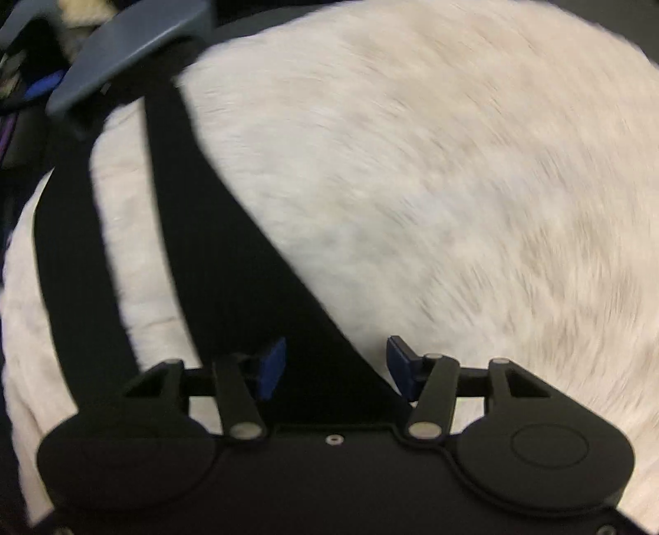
Compute the depth of the fluffy cream blanket near (433, 185) in camera coordinates. I need it in mm.
About 140 millimeters from the camera.
If I'm looking through this camera, how far away is the black garment near (231, 255) (mm)?
Looks like 138 millimeters.
Estimate the distance between the camera and pixel (503, 70). I need it in mm.
162 millimeters from the camera.
Compare pixel (344, 31) with pixel (176, 294): which one is closer to the camera?
Pixel (176, 294) is nearer.
Tell me how far into the scene pixel (377, 24) sits, measured from the camera. I need it in mm.
Roughly 180 millimeters.
Range to pixel (256, 216) (mm)?
It's 149 millimeters away.
Give the depth of pixel (456, 110) relative to the camera. I need it in mm.
Somewhere near 150 millimeters.
the depth at pixel (306, 80) (mm)?
Approximately 170 millimeters.
